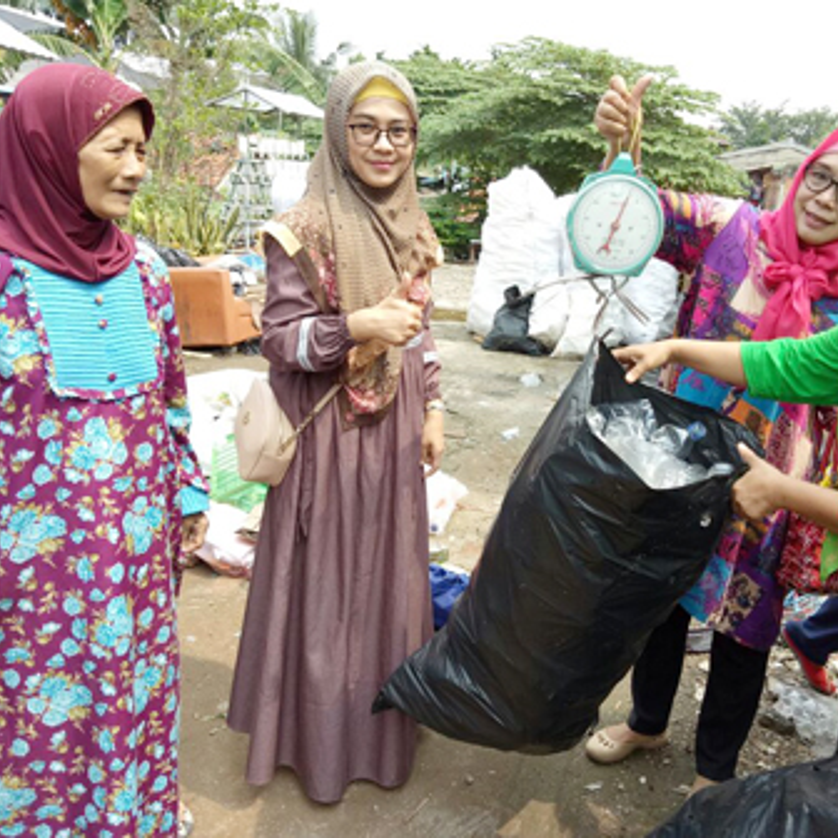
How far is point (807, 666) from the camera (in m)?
2.69
